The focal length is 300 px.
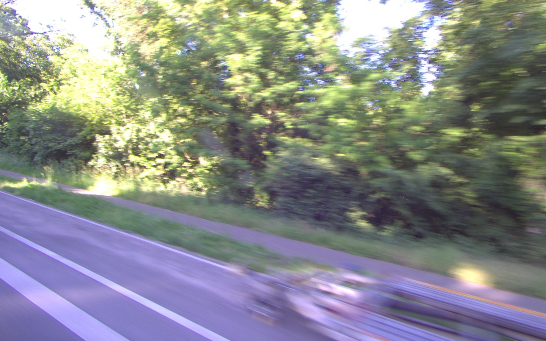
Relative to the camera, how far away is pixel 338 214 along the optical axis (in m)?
9.99

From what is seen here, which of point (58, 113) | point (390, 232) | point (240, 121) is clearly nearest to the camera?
point (390, 232)

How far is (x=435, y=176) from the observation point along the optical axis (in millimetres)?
9882

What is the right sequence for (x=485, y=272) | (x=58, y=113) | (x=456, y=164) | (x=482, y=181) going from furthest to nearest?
(x=58, y=113) → (x=456, y=164) → (x=482, y=181) → (x=485, y=272)

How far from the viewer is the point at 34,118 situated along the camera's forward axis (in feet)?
66.9

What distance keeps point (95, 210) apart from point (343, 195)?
25.2 ft

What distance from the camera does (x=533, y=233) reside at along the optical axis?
8269 millimetres

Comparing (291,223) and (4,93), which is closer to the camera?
(291,223)

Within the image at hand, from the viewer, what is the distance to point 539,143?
7.89 meters

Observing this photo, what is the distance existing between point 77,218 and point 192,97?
6601 mm

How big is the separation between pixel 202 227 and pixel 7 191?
7656 mm

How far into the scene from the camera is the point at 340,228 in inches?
403

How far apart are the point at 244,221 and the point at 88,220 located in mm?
4562

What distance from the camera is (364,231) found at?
945 cm

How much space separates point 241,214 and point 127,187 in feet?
24.5

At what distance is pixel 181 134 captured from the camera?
13969 mm

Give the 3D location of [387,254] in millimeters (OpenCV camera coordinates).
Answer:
(3020, 2140, 7861)

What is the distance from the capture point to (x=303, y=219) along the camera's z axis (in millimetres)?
10372

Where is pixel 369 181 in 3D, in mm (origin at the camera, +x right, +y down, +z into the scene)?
(3742, 421, 11618)

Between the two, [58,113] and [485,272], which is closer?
[485,272]

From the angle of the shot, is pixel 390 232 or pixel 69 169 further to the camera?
pixel 69 169

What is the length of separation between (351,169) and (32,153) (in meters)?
21.8

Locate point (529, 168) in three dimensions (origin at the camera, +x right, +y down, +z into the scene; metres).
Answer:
(6.92, -0.04, 7.99)
